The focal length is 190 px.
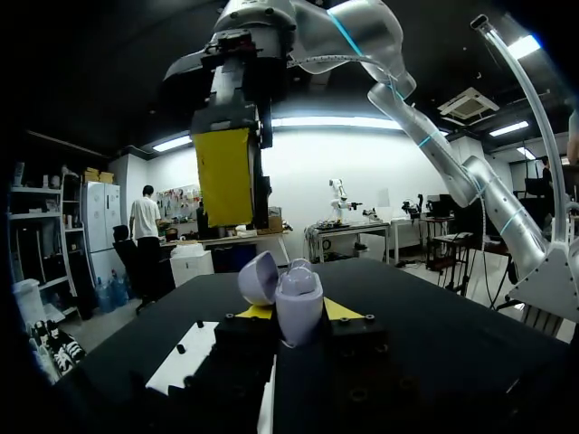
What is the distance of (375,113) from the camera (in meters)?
2.837

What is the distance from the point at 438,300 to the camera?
28.2cm

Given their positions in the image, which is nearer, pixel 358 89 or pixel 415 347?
pixel 415 347

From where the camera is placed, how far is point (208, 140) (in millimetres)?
60

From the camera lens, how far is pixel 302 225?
3.104 meters

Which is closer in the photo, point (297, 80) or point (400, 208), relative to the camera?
point (297, 80)

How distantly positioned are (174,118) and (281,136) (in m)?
2.086

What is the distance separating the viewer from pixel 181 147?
116.34 inches

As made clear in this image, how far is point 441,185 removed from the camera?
328.5 cm

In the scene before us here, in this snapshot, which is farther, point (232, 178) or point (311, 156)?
point (311, 156)

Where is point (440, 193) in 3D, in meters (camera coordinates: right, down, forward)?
(2.943, -0.746, 3.279)

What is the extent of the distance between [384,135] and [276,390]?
158.81 inches

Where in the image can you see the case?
[289, 294]

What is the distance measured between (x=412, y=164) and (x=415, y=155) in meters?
0.230

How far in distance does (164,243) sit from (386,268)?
127.21 inches

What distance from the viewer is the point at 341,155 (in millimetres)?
3161

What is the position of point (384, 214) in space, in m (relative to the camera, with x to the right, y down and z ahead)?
(1.190, -0.190, 2.590)

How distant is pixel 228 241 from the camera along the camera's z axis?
2434 mm
